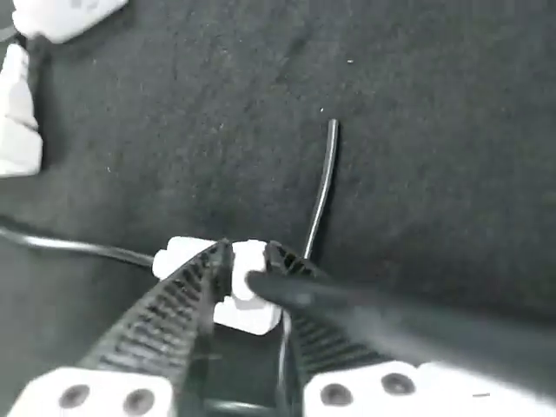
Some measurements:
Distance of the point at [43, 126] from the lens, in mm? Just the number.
223
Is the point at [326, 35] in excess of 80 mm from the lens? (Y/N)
Y
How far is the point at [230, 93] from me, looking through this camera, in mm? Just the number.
196
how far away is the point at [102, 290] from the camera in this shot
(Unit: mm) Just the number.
196
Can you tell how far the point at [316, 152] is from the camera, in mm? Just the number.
182
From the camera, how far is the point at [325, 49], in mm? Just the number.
188
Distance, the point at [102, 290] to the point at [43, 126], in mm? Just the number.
102
